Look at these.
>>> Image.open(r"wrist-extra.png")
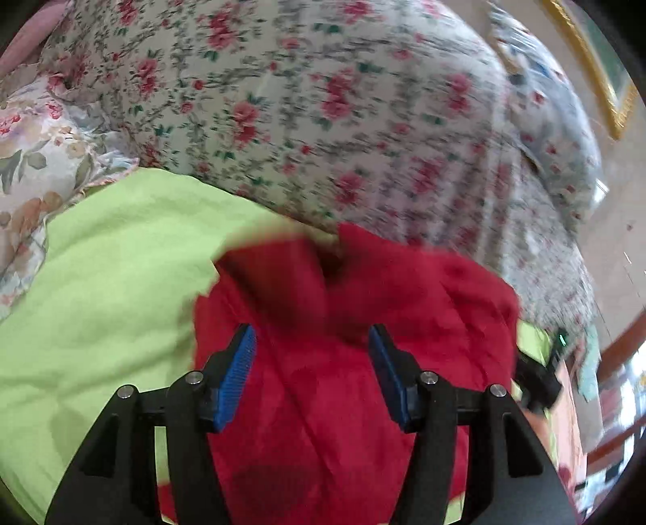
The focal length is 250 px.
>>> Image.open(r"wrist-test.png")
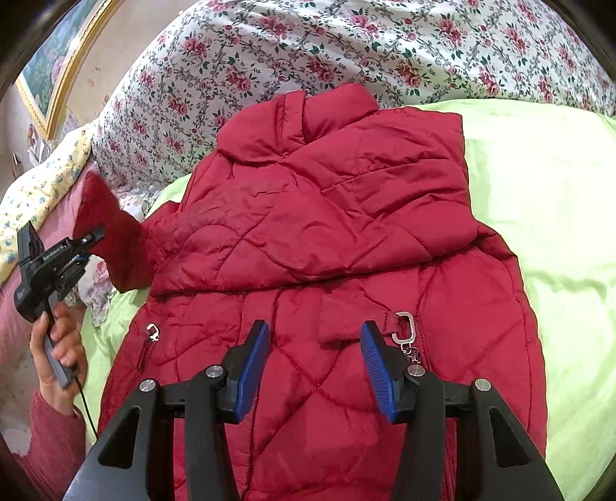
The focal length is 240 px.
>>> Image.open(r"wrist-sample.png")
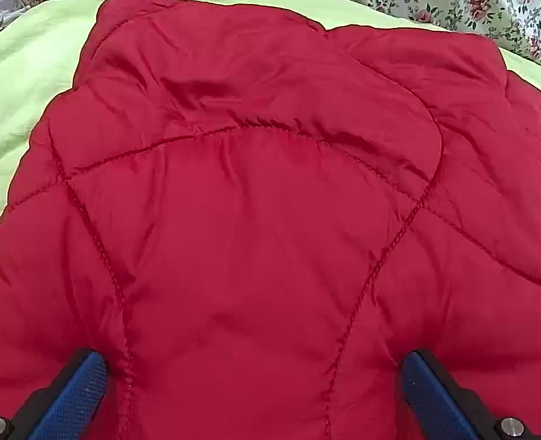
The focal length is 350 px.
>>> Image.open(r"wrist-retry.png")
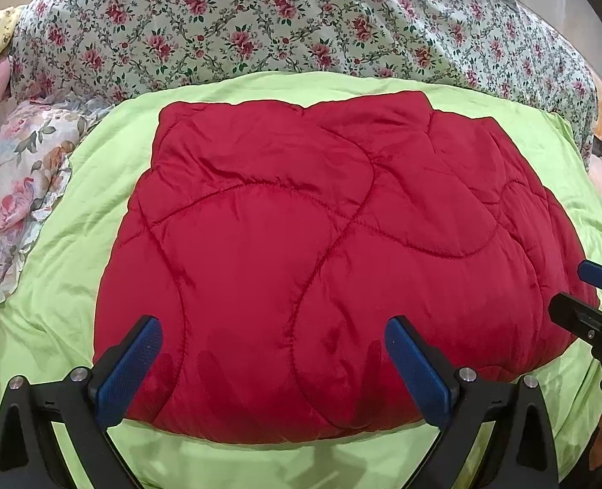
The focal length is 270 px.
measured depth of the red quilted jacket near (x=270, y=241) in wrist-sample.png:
10.9 centimeters
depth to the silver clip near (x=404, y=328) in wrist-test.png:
15.3 centimeters
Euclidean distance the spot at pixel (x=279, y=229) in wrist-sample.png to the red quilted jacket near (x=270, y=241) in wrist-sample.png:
0.5 centimeters
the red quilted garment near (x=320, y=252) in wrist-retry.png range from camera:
15.4 centimeters
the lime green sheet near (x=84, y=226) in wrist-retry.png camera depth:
26.8 centimeters
